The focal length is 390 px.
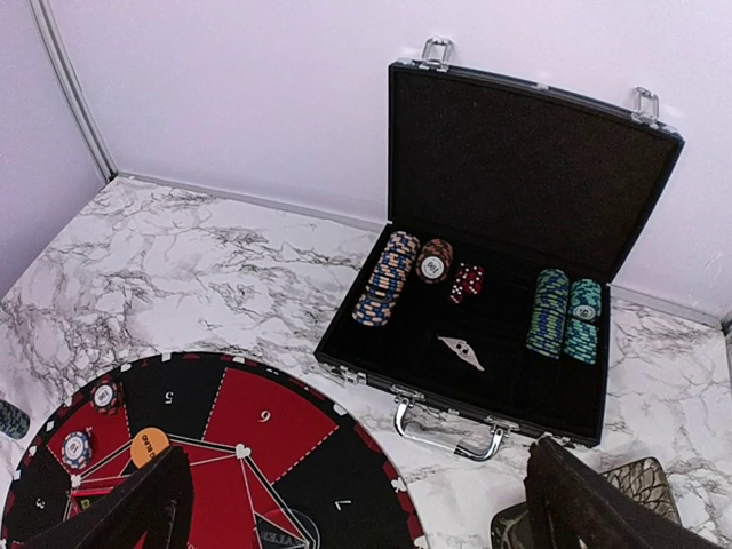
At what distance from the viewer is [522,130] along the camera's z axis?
13.69 inches

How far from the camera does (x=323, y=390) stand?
0.394 meters

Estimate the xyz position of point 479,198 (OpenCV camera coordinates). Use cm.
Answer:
(13.9, -8.2, 42.5)

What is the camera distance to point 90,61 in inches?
20.90

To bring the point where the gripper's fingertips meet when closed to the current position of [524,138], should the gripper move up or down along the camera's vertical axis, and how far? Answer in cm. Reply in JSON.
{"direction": "up", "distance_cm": 18.3}

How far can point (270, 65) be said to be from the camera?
43.6cm

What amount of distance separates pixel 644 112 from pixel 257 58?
0.438m

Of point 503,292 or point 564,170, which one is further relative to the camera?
point 503,292

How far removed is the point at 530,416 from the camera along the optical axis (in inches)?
12.82

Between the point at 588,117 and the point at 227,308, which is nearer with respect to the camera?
the point at 588,117

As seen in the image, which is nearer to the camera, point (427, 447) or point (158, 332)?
point (427, 447)

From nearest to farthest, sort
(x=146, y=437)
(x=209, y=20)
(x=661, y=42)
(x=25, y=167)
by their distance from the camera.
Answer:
(x=661, y=42)
(x=146, y=437)
(x=209, y=20)
(x=25, y=167)

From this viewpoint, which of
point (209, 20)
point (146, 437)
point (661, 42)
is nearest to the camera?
point (661, 42)

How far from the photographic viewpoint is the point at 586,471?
0.071m

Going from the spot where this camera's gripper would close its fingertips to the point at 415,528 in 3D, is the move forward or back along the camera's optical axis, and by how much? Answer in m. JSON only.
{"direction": "forward", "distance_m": 0.201}

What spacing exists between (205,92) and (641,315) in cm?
67.3

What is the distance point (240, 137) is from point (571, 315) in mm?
499

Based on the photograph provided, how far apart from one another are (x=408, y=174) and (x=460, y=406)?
0.258 metres

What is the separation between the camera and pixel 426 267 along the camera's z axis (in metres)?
0.460

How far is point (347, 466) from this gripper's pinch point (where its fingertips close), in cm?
27.8

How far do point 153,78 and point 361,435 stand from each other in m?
0.585

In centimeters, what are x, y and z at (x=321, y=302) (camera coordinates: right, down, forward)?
(-4.1, 3.7, 46.9)

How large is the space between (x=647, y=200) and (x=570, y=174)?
3.68 inches

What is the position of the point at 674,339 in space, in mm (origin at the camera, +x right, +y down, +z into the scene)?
(412, 88, 391)

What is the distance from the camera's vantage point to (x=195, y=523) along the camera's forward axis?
0.986 feet

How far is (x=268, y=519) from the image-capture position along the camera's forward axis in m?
0.303

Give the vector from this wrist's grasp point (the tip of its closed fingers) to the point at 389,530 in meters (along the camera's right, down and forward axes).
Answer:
(0.028, 0.176, 0.202)
